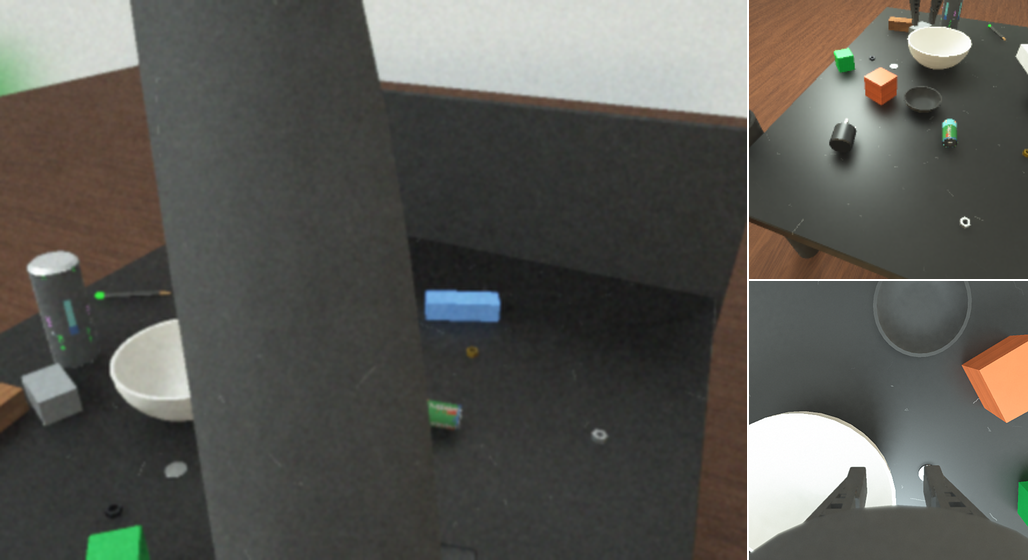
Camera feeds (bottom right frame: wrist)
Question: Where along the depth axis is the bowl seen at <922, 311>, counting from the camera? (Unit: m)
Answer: 0.221 metres.

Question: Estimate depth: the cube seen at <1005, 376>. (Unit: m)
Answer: 0.193 metres.

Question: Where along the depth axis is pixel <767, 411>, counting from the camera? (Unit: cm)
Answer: 25.3 centimetres.

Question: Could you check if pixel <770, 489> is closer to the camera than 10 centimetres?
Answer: No.

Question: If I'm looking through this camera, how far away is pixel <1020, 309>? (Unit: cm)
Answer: 22.5 centimetres.

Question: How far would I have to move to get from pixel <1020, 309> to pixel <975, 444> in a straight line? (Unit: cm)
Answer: 13.3 centimetres.

